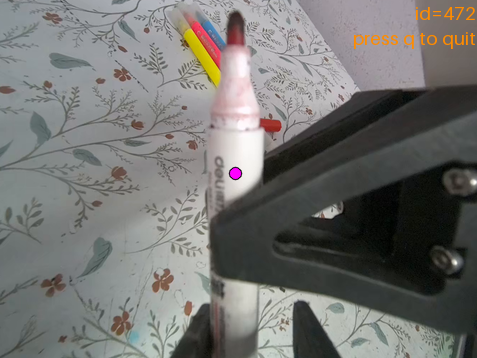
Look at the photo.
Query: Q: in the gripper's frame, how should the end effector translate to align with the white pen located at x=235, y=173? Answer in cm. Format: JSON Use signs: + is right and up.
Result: {"right_cm": -0.5, "up_cm": 6.0}
